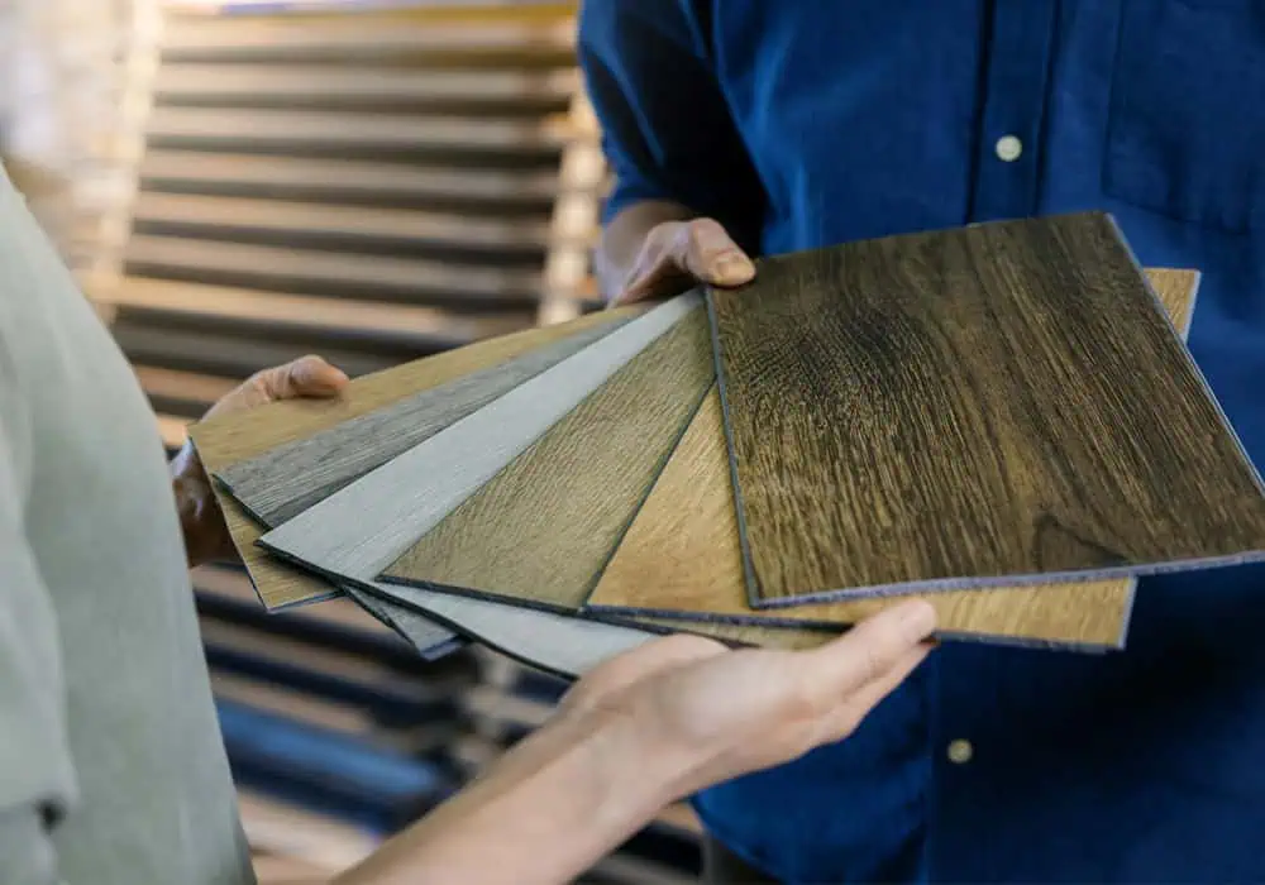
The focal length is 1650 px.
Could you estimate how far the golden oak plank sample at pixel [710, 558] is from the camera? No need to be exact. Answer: 26 inches
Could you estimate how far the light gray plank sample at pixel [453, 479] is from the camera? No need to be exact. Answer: 29 inches
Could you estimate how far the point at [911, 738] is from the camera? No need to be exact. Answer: 36 inches
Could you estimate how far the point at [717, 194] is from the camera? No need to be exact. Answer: 42 inches
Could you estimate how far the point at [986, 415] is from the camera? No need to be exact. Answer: 28 inches
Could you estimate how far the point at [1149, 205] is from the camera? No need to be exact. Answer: 34 inches
